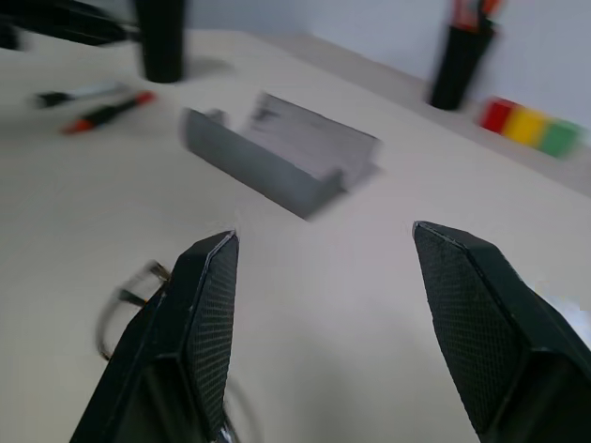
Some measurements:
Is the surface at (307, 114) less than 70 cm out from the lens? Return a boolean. true
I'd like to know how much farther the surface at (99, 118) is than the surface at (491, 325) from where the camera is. roughly 29.3 cm
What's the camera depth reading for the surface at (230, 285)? roughly 8.8 cm
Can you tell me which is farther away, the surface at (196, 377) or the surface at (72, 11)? the surface at (72, 11)
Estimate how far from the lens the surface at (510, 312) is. roughly 6.1 cm
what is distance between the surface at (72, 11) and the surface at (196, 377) roughly 33.2 cm
